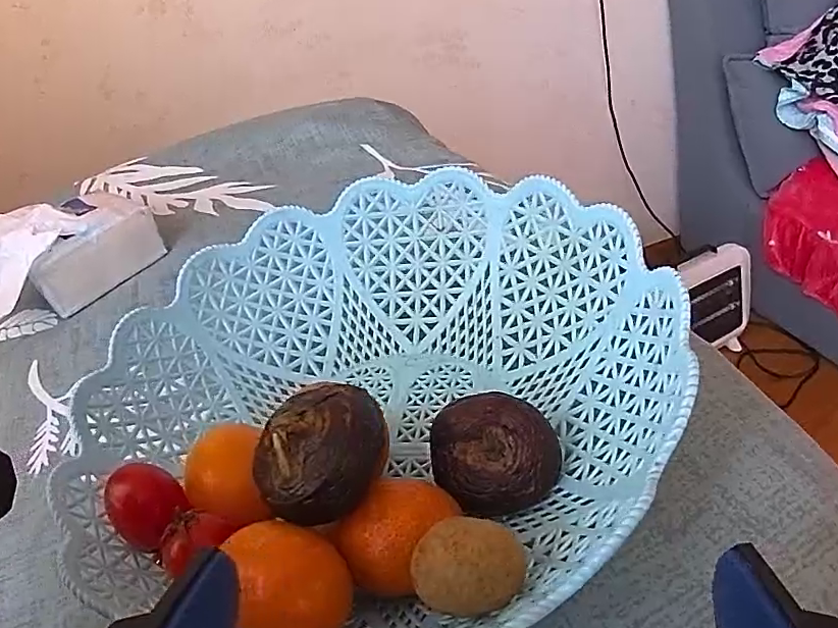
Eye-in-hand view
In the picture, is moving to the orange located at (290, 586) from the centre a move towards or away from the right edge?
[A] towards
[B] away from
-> B
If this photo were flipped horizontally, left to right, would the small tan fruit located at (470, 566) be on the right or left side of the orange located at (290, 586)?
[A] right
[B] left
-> B
